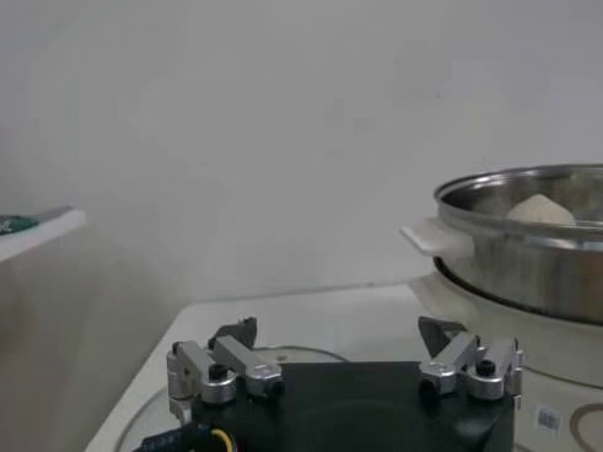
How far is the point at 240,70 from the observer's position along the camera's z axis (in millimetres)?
660

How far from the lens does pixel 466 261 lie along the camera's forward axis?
0.36 metres

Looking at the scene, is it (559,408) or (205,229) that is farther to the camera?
(205,229)

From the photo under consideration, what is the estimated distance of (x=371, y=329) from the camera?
59.8 centimetres

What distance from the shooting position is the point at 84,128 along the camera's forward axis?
693 mm

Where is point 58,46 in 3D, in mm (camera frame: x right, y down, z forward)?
(-390, -288, 661)

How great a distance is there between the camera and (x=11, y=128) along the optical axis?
0.70 metres

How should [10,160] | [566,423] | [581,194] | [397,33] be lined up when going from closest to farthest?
[566,423] < [581,194] < [397,33] < [10,160]

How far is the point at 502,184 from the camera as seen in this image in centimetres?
48.4

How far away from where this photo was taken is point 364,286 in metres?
0.74

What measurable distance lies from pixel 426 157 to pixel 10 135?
0.71 metres

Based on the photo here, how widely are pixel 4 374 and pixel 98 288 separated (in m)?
0.28

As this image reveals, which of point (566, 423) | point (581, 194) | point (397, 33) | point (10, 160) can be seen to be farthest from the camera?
point (10, 160)

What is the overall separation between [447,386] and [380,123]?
577 millimetres

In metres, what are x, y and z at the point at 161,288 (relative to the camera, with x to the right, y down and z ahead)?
(-0.261, 0.116, 0.762)

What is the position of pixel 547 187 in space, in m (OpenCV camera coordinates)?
(0.305, -0.048, 0.486)

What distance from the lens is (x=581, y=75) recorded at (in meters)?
0.64

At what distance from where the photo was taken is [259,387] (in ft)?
0.51

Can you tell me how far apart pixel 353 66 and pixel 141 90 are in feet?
1.14

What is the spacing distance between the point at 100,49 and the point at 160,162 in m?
0.20

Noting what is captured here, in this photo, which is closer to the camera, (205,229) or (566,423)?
(566,423)

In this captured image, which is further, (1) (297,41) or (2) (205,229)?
(2) (205,229)

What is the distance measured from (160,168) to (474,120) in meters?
0.54
